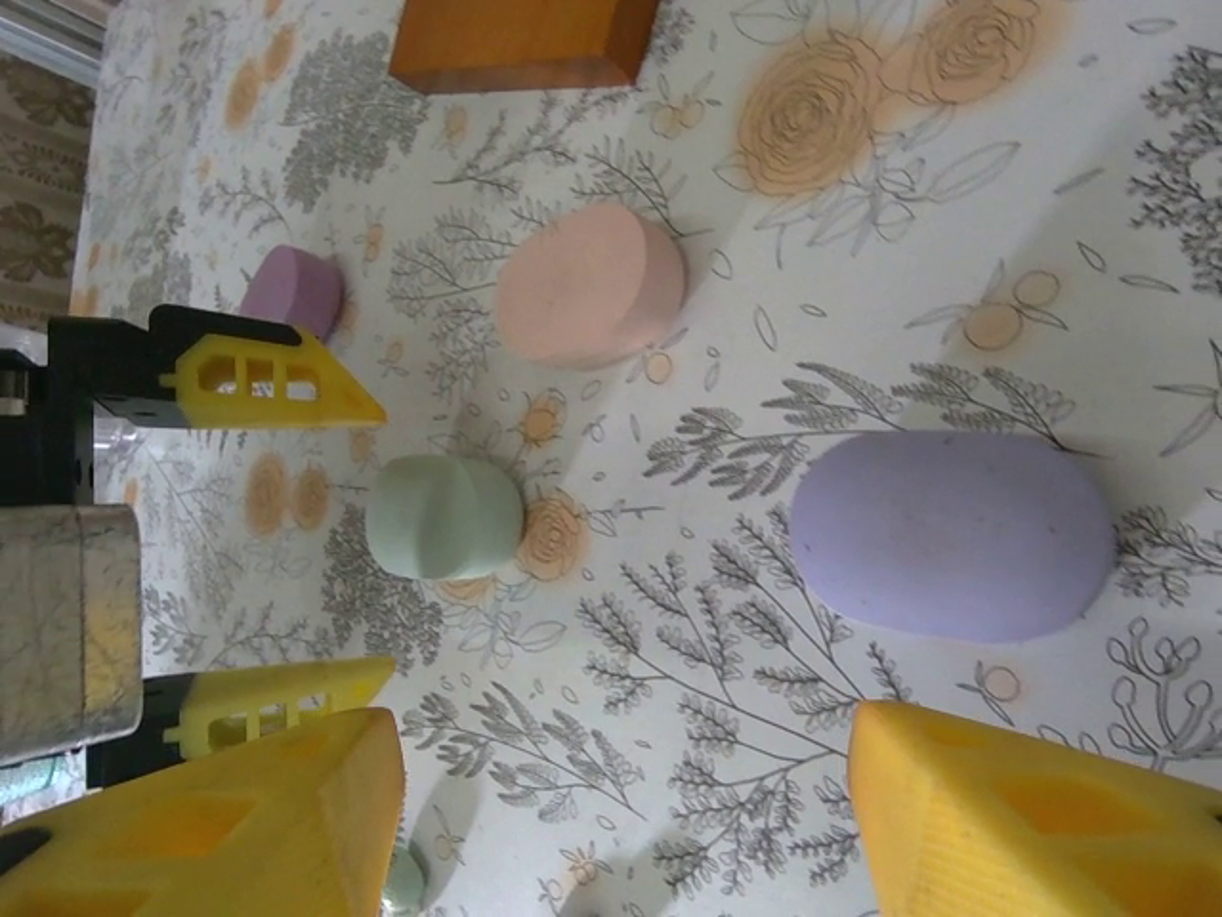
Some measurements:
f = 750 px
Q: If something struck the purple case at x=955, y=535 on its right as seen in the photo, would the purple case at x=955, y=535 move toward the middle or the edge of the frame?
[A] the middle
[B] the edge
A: [A] the middle
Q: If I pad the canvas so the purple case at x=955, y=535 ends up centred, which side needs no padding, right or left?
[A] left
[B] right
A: [A] left
